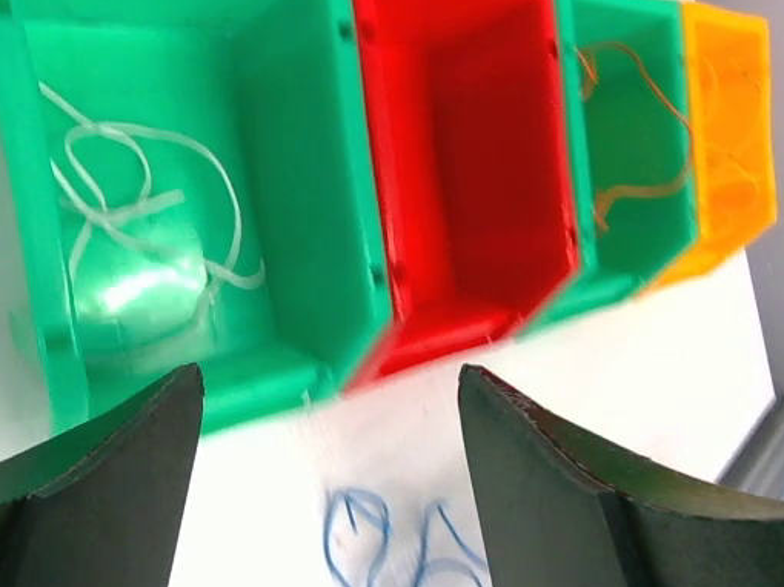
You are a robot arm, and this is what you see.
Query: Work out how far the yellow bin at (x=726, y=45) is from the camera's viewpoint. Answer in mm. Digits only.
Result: 407
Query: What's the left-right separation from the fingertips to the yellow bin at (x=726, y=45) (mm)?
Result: right: 268
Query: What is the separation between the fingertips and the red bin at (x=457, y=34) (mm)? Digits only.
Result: 229
